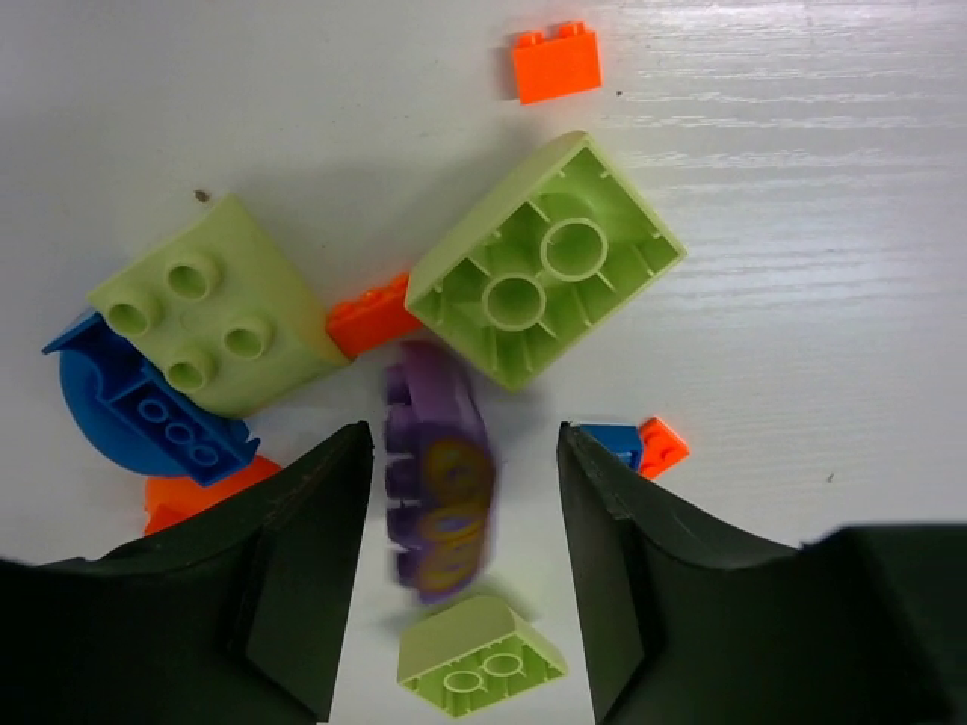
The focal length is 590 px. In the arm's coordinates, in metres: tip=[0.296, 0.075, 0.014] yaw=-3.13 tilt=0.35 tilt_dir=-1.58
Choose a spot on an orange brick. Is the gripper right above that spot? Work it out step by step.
Orange brick: pixel (370, 313)
Spot straight below the gripper: (462, 436)
Error right in the image: about -0.020 m
Error up in the image: about 0.033 m
Image right, in the arm's axes = (cos(yaw), sin(yaw)) = (cos(-3.13), sin(-3.13)) = (-1.000, -0.012)
Image up, in the arm's axes = (-sin(yaw), cos(yaw)) = (0.012, -1.000)
Move = error right * image right + error up * image up = -0.020 * (-1.000, -0.012) + 0.033 * (0.012, -1.000) = (0.020, -0.033) m
Target = tip + move = (0.296, 0.075) + (0.020, -0.033) = (0.316, 0.042) m
Length of the move = sqrt(0.020^2 + (-0.033)^2) = 0.039 m
Lined up (within 0.02 m)? 0.039 >= 0.02, so no
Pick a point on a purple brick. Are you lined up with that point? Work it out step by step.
Purple brick: pixel (440, 515)
Spot straight below the gripper: (462, 436)
Error right in the image: about -0.004 m
Error up in the image: about -0.001 m
Image right, in the arm's axes = (cos(yaw), sin(yaw)) = (cos(-3.13), sin(-3.13)) = (-1.000, -0.012)
Image up, in the arm's axes = (-sin(yaw), cos(yaw)) = (0.012, -1.000)
Move = error right * image right + error up * image up = -0.004 * (-1.000, -0.012) + (-0.001) * (0.012, -1.000) = (0.004, 0.001) m
Target = tip + move = (0.296, 0.075) + (0.004, 0.001) = (0.300, 0.076) m
Length of the move = sqrt(0.004^2 + 0.001^2) = 0.004 m
Lined up (within 0.02 m)? 0.004 < 0.02, so yes
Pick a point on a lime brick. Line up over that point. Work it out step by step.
Lime brick: pixel (544, 272)
Spot straight below the gripper: (462, 436)
Error right in the image: about 0.019 m
Error up in the image: about 0.047 m
Image right, in the arm's axes = (cos(yaw), sin(yaw)) = (cos(-3.13), sin(-3.13)) = (-1.000, -0.012)
Image up, in the arm's axes = (-sin(yaw), cos(yaw)) = (0.012, -1.000)
Move = error right * image right + error up * image up = 0.019 * (-1.000, -0.012) + 0.047 * (0.012, -1.000) = (-0.018, -0.047) m
Target = tip + move = (0.296, 0.075) + (-0.018, -0.047) = (0.278, 0.028) m
Length of the move = sqrt((-0.018)^2 + (-0.047)^2) = 0.050 m
Already lined up (within 0.02 m)? 0.050 >= 0.02, so no
